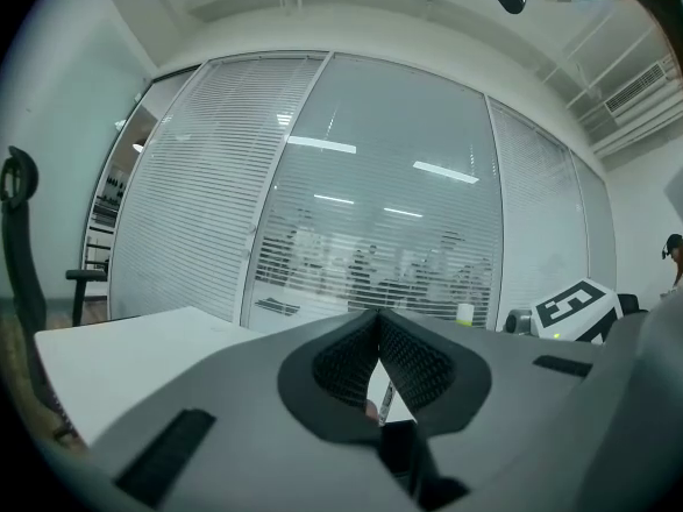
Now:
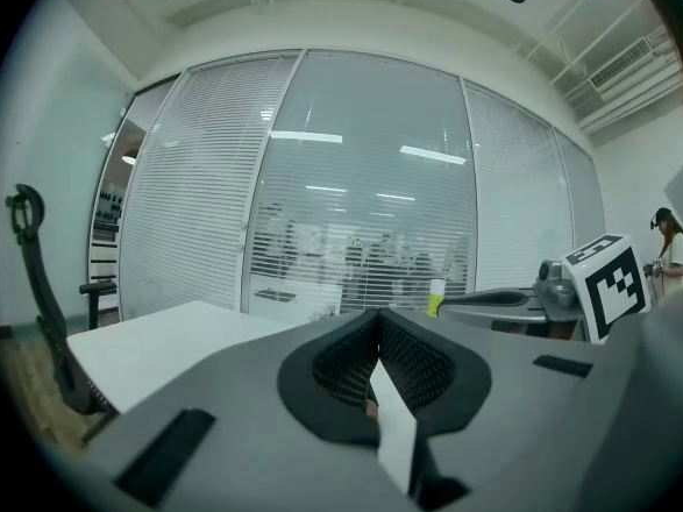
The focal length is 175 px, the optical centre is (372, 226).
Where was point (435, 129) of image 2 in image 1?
[459, 145]
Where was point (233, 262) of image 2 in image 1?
[236, 267]
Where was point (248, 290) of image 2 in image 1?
[250, 297]
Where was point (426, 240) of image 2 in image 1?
[449, 260]
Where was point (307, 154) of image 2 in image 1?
[327, 159]
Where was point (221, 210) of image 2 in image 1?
[228, 210]
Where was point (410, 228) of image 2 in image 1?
[432, 247]
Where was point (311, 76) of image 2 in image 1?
[335, 81]
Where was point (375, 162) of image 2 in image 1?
[399, 174]
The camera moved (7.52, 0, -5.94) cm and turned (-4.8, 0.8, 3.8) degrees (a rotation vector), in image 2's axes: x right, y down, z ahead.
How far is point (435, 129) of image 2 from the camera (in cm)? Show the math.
In image 1: (459, 145)
Lens distortion: too large to triangulate
Estimated depth ≈ 85.6 cm
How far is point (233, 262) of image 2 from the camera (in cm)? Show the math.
In image 1: (236, 267)
Lens distortion: too large to triangulate
Estimated depth ≈ 63.4 cm
